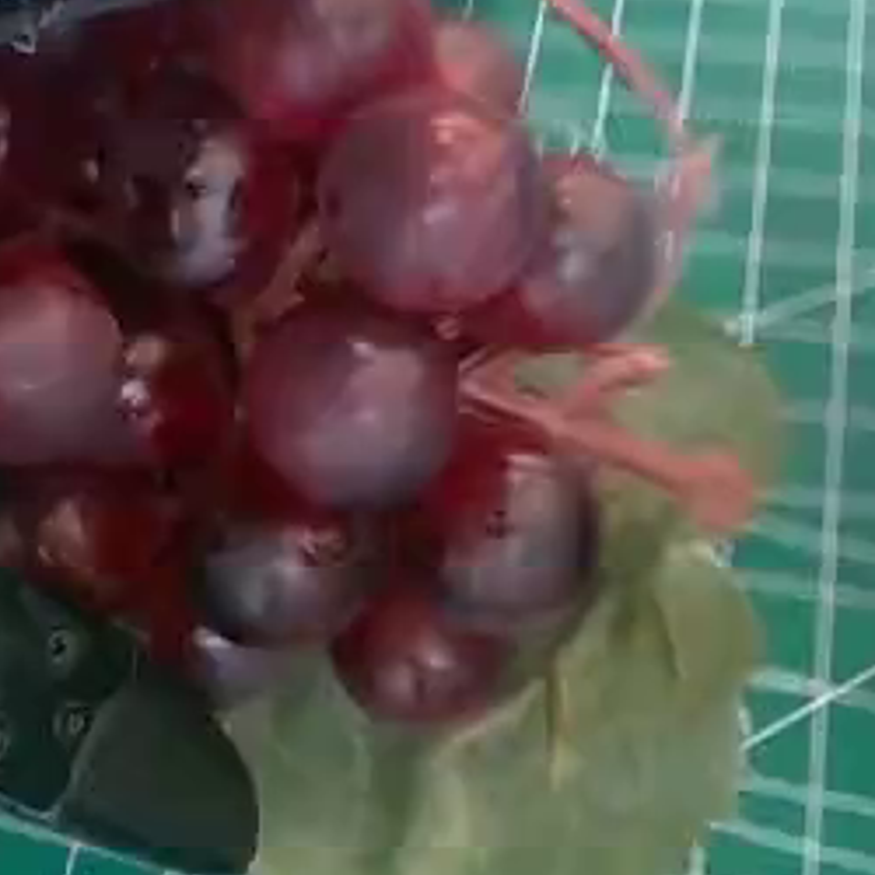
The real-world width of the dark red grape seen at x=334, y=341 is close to 1.6 centimetres.
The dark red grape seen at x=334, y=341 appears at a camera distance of 10.6 centimetres.
